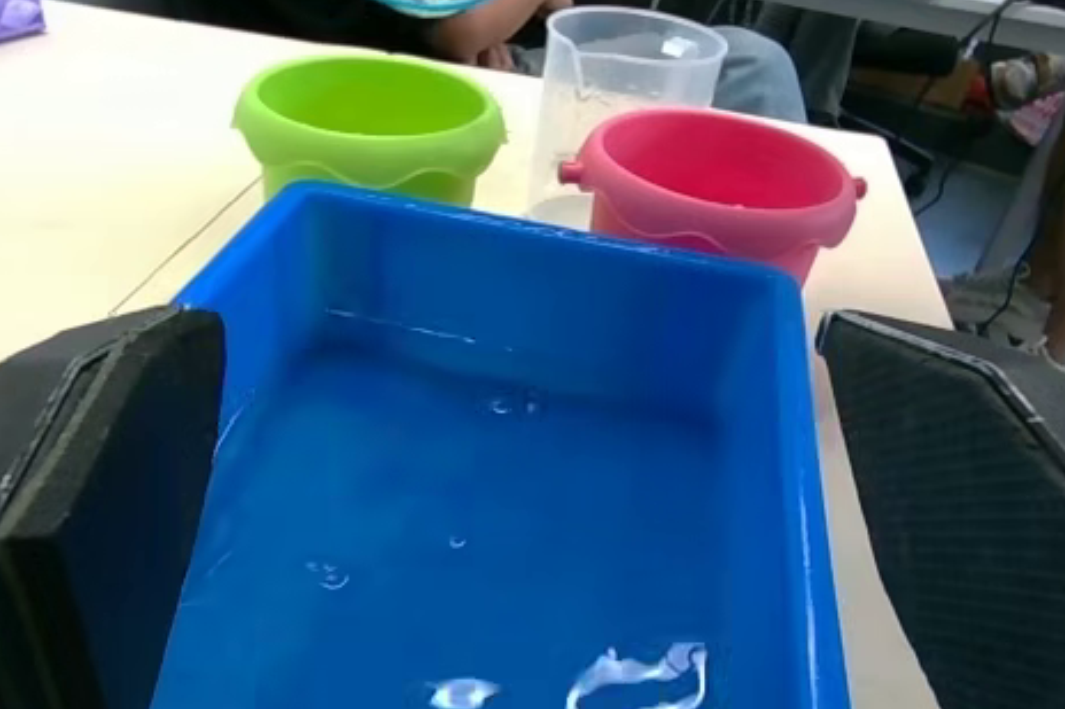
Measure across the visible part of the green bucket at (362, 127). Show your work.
True size: about 11.0 cm
Edges: (234, 121), (503, 134)
Size in the image = sqrt((503 - 234)^2 + (134 - 121)^2) = 269 px
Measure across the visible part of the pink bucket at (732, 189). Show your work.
True size: about 11.0 cm
Edges: (581, 153), (853, 219)
Size in the image = sqrt((853 - 581)^2 + (219 - 153)^2) = 280 px
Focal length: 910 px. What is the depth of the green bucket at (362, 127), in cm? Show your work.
Depth = focal length * true size / size in the image = 910 * 11.0 / 269 = 37.2 cm
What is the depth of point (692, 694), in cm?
23.8
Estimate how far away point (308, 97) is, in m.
0.417
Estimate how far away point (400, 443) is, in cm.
31.9
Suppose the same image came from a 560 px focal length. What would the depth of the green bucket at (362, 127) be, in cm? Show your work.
Depth = focal length * true size / size in the image = 560 * 11.0 / 269 = 22.9 cm
